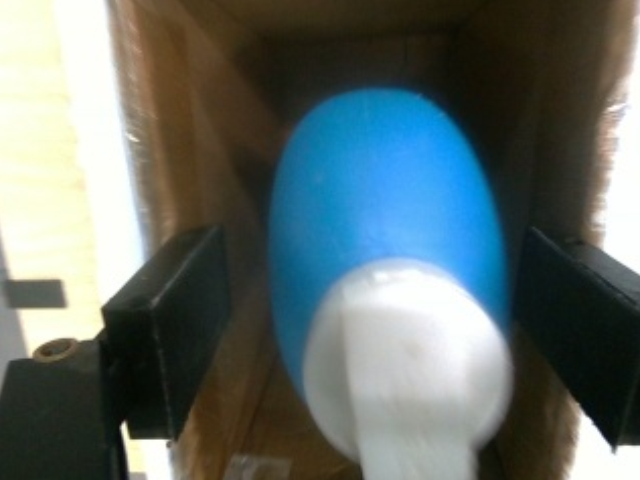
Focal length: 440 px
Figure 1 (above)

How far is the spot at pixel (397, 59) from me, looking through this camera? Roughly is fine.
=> 0.24 m
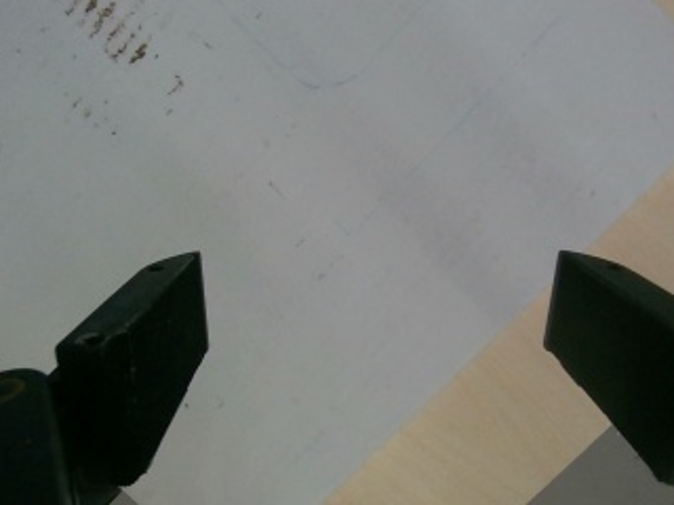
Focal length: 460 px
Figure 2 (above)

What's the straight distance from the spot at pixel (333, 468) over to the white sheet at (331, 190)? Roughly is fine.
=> 0.20 m
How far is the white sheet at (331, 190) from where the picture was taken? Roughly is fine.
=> 0.31 m
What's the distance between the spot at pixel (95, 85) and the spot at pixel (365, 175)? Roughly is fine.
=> 0.19 m
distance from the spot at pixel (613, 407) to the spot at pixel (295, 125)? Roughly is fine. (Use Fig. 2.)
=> 0.27 m
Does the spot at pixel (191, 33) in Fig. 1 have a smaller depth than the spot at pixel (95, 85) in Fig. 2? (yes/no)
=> yes
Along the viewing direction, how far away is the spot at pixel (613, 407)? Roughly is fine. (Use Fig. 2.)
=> 0.08 m
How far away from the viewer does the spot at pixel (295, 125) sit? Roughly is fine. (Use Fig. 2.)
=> 0.31 m
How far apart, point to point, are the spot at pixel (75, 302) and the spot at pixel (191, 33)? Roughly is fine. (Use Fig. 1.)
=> 0.26 m
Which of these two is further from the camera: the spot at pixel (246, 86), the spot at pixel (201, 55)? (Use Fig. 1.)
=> the spot at pixel (246, 86)
